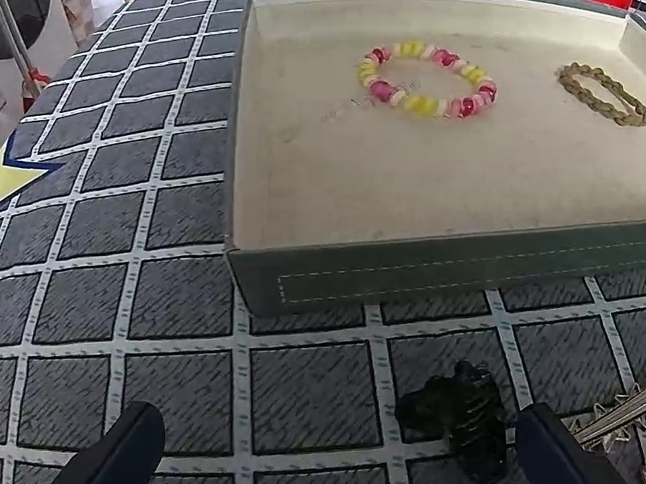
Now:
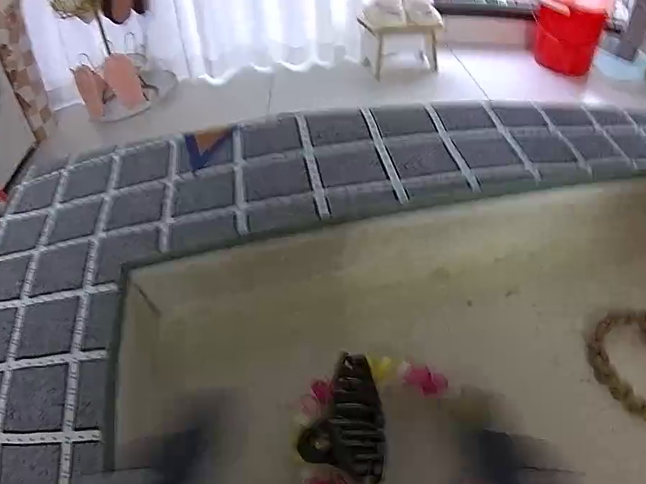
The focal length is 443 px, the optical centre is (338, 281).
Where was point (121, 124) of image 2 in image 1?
hidden
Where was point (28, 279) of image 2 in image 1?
[148, 34]
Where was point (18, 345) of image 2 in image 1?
[140, 60]
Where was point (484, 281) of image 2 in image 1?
[485, 39]
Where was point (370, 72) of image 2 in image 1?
hidden
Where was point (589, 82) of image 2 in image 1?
hidden
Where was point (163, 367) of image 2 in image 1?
[267, 51]
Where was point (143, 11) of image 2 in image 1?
out of view
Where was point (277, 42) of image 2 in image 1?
out of view
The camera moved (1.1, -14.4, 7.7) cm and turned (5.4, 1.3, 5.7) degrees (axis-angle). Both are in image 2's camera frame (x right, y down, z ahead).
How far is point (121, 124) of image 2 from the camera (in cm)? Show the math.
Match in image 1: hidden, so can't triangulate
Depth by eye: about 139.7 cm
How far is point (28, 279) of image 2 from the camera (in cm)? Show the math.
Match in image 1: (148, 34)
Lens distortion: too large to triangulate
Depth by eye: about 20.8 cm
